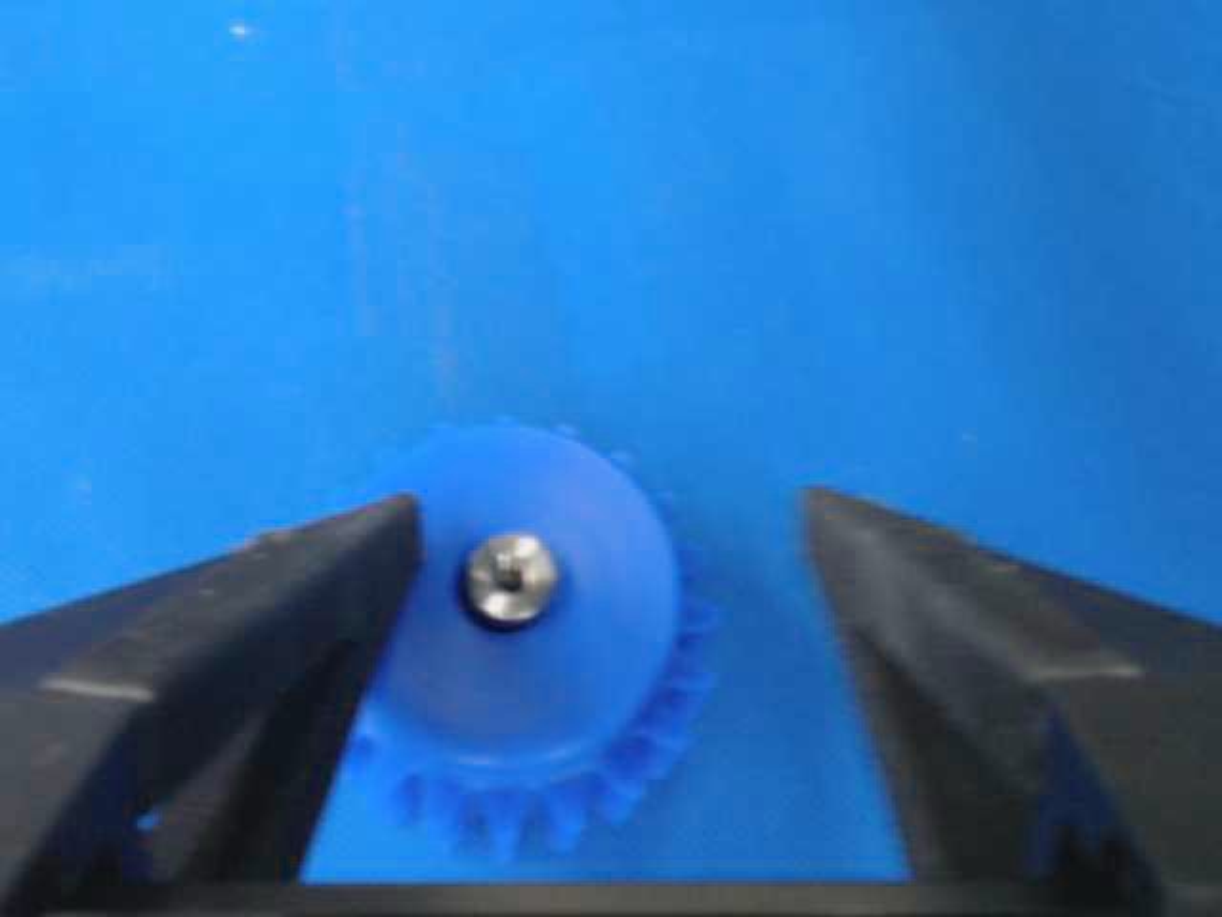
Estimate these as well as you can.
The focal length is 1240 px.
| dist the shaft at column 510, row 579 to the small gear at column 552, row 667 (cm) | 1.2 |
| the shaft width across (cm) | 1.2 |
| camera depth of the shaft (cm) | 15.9 |
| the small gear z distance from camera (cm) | 15.8 |
